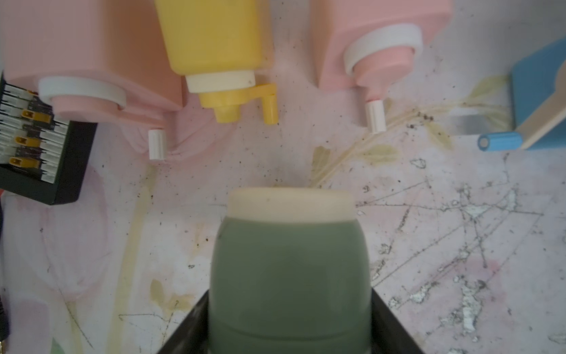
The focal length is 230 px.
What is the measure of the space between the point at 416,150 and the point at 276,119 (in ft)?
0.34

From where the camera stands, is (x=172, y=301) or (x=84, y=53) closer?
(x=84, y=53)

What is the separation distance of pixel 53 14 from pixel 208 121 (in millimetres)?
91

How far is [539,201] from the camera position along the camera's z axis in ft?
0.51

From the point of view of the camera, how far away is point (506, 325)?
15.8 centimetres

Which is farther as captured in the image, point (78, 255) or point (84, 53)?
point (78, 255)

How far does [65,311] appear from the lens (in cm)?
19.2

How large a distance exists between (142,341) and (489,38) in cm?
33.4

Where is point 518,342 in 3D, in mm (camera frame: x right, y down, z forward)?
(163, 107, 157)

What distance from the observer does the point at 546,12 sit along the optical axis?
15.2 cm

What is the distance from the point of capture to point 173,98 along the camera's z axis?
161mm

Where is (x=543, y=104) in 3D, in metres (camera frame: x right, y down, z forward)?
(0.141, -0.037, 0.119)

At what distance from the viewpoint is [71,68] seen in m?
0.10

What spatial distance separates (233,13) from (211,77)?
0.03 meters

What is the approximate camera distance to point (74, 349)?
0.627 ft

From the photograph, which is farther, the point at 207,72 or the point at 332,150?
the point at 332,150

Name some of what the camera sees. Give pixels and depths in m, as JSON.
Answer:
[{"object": "yellow sharpener", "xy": [214, 26], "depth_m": 0.095}]

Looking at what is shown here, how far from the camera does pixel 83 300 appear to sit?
0.19 metres
